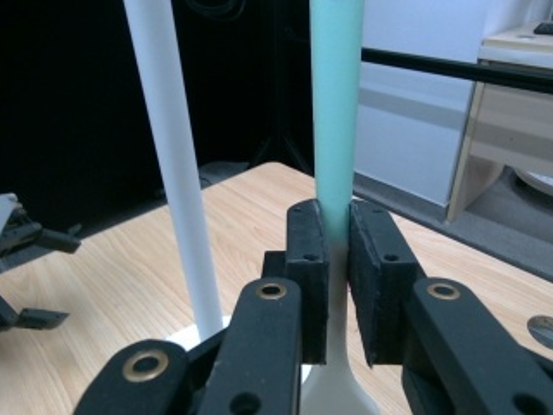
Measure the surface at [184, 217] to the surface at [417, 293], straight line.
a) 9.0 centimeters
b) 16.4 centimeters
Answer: b
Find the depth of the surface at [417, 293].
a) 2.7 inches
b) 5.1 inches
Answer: a
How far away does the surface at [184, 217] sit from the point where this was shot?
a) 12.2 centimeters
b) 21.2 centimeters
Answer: b
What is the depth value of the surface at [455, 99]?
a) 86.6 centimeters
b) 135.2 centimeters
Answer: b
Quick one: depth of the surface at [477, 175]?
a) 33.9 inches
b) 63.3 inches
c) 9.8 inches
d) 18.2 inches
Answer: b
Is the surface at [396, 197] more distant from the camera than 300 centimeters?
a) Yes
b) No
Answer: b
